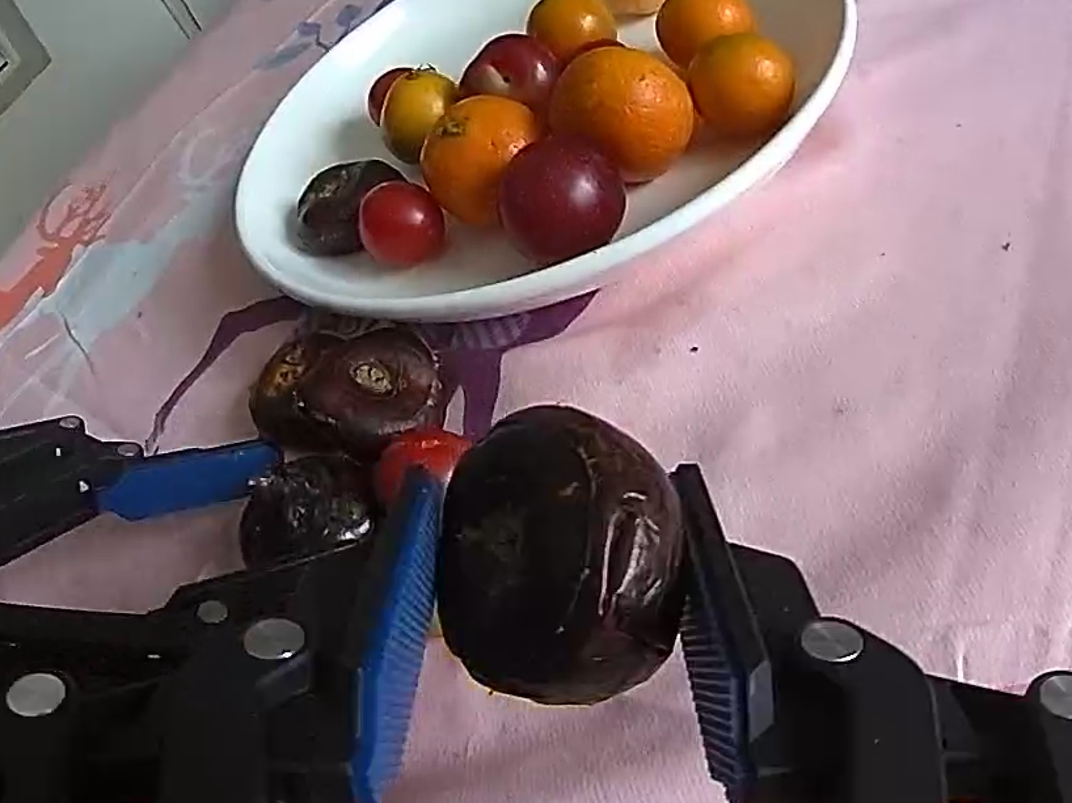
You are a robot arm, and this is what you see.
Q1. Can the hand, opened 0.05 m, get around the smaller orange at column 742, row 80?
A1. yes

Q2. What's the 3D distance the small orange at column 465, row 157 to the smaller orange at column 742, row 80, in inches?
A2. Close to 3.6 in.

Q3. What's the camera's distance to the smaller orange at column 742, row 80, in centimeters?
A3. Close to 24.4 cm.

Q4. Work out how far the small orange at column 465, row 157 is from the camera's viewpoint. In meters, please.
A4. About 0.258 m from the camera.

